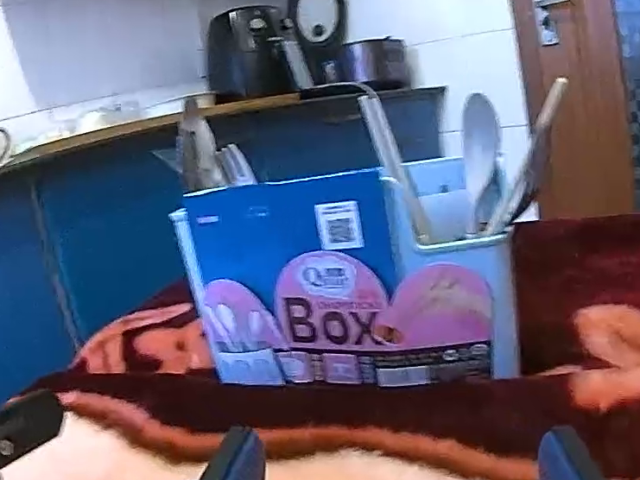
[request] Splitting the image down the middle, would the right piece hold more or less of the metal utensil at (481, 119) than the left piece?
A: less
B: more
[reply] B: more
[request] Where would the metal utensil at (481, 119) land, top or bottom, once the image is given a quarter-turn counterclockwise?
A: bottom
B: top
[reply] B: top
